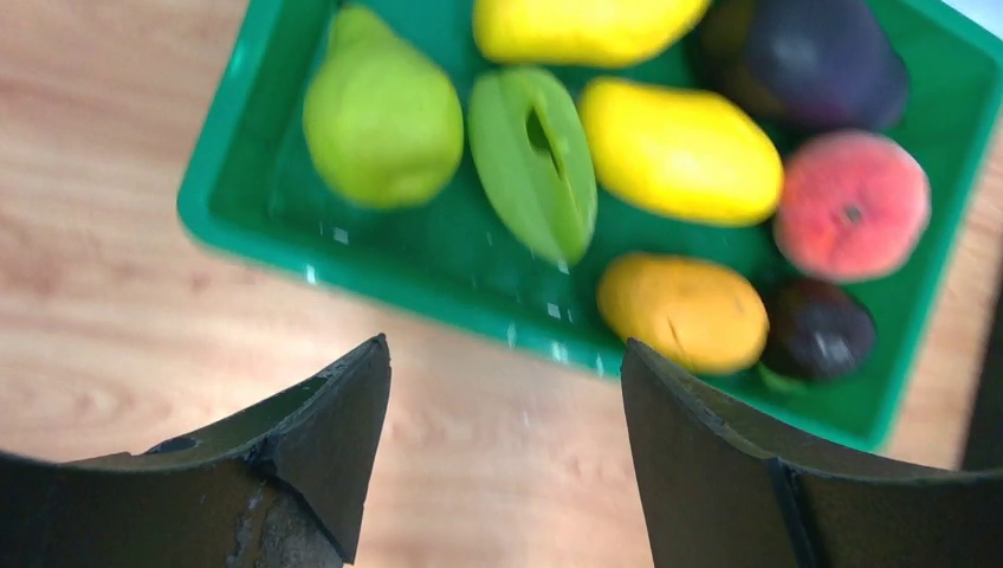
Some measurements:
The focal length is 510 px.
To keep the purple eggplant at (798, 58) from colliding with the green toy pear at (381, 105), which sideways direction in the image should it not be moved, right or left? Left
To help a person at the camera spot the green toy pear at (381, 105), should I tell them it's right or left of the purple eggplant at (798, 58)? Left
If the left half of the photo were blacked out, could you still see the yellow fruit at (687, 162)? Yes
